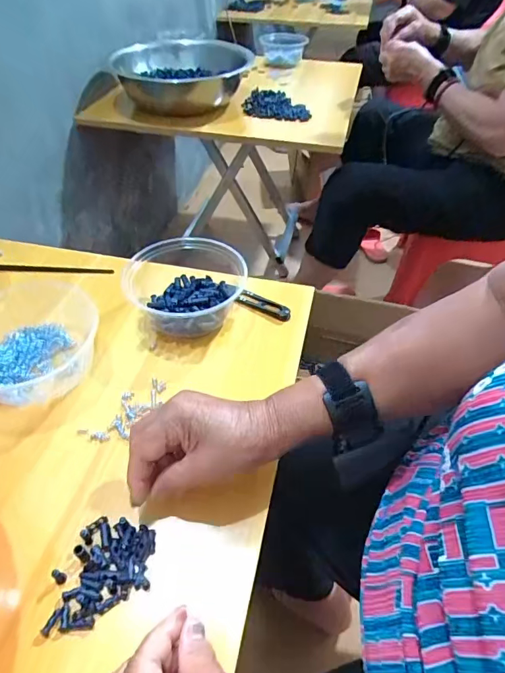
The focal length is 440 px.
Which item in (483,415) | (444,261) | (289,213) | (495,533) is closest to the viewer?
(495,533)

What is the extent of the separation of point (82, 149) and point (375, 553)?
3.382ft

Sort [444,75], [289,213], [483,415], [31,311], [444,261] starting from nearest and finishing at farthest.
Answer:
[483,415] → [31,311] → [444,75] → [444,261] → [289,213]

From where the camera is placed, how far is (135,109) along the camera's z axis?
0.948m

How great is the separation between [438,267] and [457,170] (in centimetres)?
25.4

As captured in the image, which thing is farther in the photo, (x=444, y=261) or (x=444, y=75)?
(x=444, y=261)

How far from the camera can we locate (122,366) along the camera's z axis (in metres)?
0.454

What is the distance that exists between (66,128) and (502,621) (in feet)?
3.532

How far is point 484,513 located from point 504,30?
1.007 metres

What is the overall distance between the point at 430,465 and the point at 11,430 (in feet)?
1.201

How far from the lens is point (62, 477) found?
0.383 meters

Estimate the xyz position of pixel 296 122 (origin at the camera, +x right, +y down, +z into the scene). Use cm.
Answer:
(9.5, -46.3, 94.3)

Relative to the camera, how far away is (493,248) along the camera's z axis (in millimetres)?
1025

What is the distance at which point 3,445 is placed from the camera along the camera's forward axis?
39.7 centimetres

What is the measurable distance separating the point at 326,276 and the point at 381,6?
127.0 cm

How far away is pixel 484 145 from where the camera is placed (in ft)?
2.825

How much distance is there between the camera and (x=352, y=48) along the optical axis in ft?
5.681

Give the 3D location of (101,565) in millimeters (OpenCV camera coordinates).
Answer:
(-113, 172, 328)

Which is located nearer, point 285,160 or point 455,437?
point 455,437

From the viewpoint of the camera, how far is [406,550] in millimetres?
267

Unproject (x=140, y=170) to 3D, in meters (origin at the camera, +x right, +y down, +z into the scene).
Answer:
(-0.366, -0.540, 1.419)

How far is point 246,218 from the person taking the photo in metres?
1.267

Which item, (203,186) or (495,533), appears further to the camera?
(203,186)
